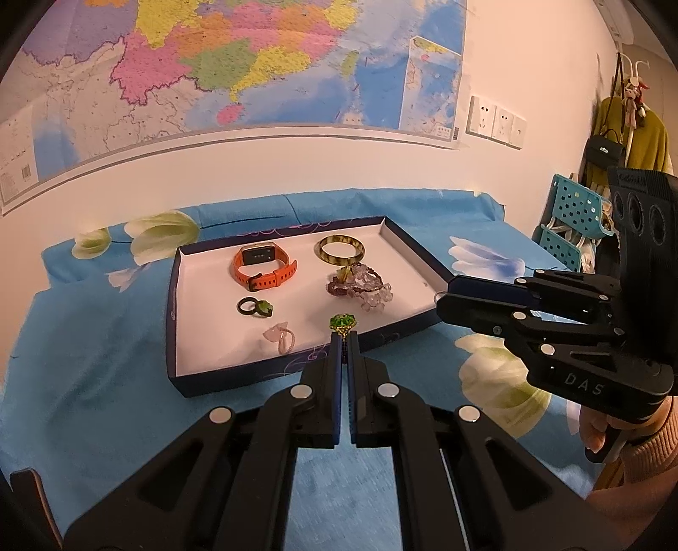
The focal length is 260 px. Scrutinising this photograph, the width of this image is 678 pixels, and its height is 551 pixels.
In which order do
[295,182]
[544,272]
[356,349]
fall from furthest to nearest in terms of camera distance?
[295,182] → [544,272] → [356,349]

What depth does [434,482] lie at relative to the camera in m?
0.042

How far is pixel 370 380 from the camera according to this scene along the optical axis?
8.6 cm

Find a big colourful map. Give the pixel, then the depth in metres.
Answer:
(237, 64), 0.242 metres

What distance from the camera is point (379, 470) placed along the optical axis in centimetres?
14.1

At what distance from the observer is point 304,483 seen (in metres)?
0.129

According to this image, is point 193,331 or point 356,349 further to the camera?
point 193,331

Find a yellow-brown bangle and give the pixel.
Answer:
[340,251]

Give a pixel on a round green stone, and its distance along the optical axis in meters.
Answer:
(342, 323), 0.129 meters

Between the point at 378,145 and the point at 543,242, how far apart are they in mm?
838

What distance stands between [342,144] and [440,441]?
0.406 meters

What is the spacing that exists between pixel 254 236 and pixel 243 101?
0.629ft

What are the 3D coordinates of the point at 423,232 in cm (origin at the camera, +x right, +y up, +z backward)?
(13.4, 6.6, -41.0)

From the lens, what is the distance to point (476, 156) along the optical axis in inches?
19.45

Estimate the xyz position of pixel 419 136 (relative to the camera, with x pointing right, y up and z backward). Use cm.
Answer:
(14.4, 25.1, -41.8)

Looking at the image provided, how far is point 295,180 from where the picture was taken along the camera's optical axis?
0.384 meters

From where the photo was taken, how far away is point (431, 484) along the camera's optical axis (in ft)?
0.137

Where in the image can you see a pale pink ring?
[280,335]

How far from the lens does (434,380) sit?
0.206 metres

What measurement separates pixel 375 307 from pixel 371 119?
0.989 feet

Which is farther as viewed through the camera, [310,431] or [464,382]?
[464,382]
